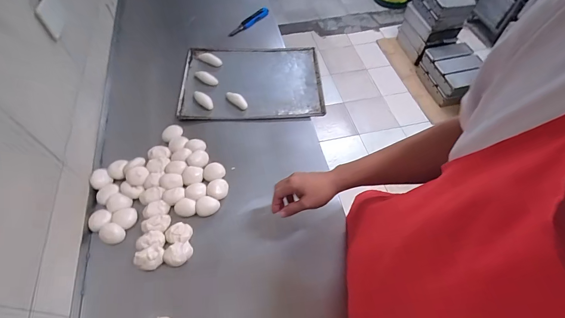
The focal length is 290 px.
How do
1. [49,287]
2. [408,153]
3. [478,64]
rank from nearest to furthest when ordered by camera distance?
[408,153], [49,287], [478,64]

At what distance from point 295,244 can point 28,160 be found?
1.900 feet

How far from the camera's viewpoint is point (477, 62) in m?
2.080

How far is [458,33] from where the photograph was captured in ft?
7.105

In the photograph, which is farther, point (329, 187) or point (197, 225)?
point (197, 225)

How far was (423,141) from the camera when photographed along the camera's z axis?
1.640ft

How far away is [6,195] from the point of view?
21.63 inches

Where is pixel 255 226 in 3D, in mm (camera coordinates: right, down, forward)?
(-64, 162, 699)

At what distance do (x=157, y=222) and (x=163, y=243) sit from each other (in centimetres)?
5.2

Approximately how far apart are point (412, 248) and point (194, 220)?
54.6cm

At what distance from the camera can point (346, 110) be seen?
2054 millimetres

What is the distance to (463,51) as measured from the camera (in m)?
2.133

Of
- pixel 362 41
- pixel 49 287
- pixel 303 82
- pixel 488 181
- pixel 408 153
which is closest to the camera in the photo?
pixel 488 181

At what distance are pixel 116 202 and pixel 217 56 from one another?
1.935ft

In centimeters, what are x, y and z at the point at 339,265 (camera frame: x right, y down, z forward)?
(13.2, 24.9, 67.6)

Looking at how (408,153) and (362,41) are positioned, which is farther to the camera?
(362,41)

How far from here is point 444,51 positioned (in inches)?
83.01

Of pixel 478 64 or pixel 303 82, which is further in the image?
pixel 478 64

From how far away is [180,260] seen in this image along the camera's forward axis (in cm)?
64.2

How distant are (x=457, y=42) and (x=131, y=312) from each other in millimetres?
2548

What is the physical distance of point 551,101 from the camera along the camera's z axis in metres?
0.201

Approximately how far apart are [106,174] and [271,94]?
20.51 inches

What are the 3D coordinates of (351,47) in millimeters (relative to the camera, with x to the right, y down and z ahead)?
(584, -947, 2467)
